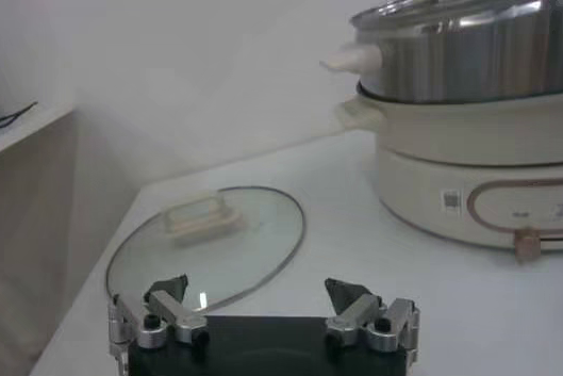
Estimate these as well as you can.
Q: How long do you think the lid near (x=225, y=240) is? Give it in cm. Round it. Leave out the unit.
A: 27
